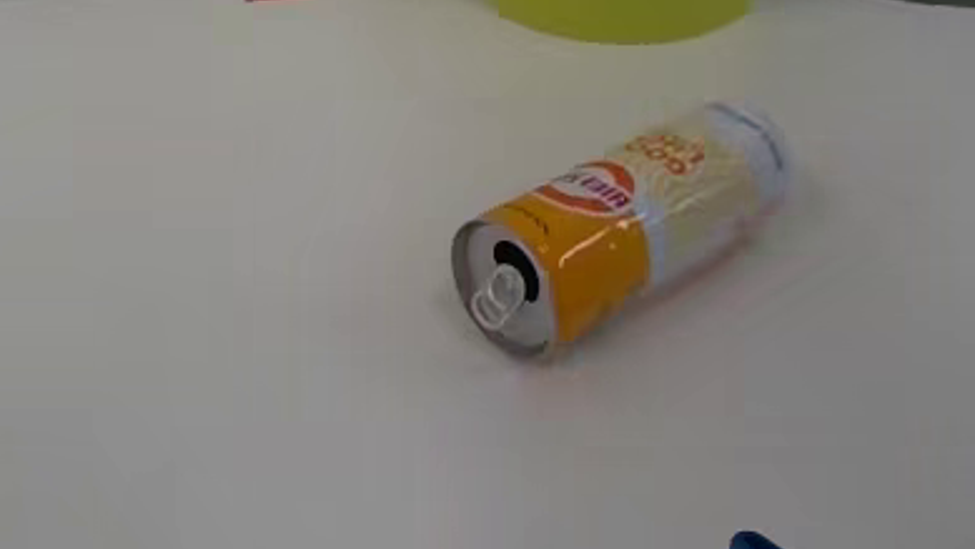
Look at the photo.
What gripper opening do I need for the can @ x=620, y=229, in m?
Approx. 0.053 meters

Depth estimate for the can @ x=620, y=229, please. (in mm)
Approx. 330 millimeters

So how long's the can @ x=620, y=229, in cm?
Approx. 13.7 centimeters

